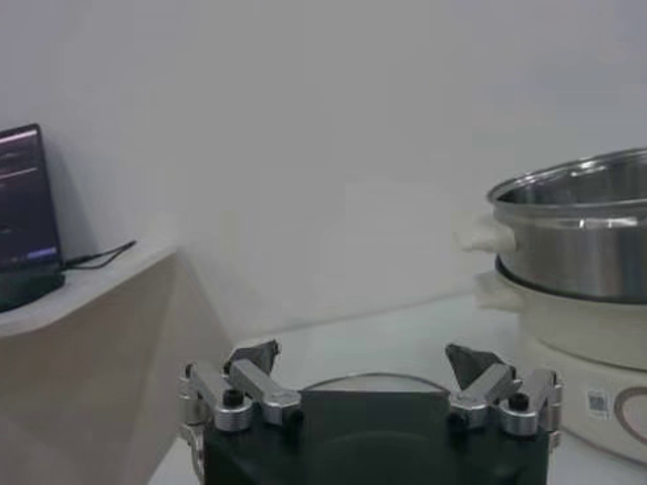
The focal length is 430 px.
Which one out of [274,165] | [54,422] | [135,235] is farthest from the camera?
[54,422]

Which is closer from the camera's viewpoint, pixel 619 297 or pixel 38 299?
pixel 619 297

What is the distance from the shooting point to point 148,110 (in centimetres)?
77.0

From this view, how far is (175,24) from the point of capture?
73.6 cm

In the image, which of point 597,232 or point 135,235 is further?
point 135,235

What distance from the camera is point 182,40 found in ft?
2.427

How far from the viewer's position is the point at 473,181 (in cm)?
72.1

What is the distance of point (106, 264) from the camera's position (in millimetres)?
707

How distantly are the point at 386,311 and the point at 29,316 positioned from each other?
0.511 meters

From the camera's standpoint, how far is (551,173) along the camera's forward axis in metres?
0.499

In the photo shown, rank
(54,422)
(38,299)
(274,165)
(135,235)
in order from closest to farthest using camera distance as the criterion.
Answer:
(38,299) < (274,165) < (135,235) < (54,422)

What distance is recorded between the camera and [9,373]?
0.906 m

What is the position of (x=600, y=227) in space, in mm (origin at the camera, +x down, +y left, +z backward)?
(-11, -197, -296)

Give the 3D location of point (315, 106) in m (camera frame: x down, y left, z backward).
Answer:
(-0.229, 0.012, -0.732)

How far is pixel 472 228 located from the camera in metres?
0.417

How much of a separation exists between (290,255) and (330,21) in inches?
15.59

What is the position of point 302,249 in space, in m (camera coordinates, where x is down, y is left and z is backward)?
(0.013, 0.037, -0.781)

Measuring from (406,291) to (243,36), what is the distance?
0.516 meters

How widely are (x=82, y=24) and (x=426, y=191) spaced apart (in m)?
0.652

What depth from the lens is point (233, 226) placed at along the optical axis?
2.590 ft

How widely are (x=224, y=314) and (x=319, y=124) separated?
389mm

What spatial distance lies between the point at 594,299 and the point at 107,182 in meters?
0.786

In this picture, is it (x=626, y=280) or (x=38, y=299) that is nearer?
(x=626, y=280)
